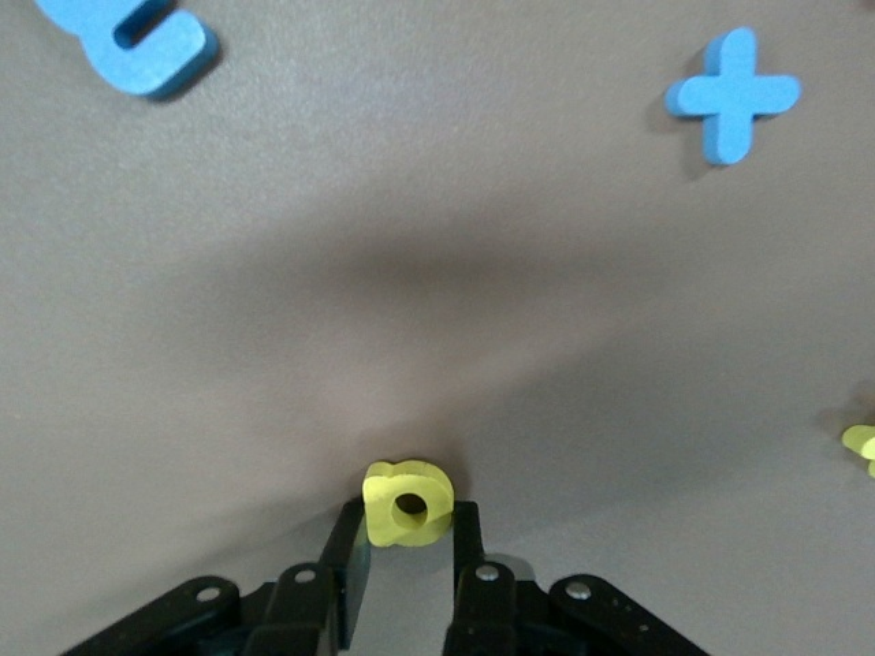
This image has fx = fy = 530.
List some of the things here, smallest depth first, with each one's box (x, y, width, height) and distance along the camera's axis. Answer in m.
- blue foam number: [36, 0, 183, 98]; 0.113 m
- blue plus sign: [664, 27, 137, 138]; 0.125 m
- yellow foam piece: [362, 461, 92, 86]; 0.148 m

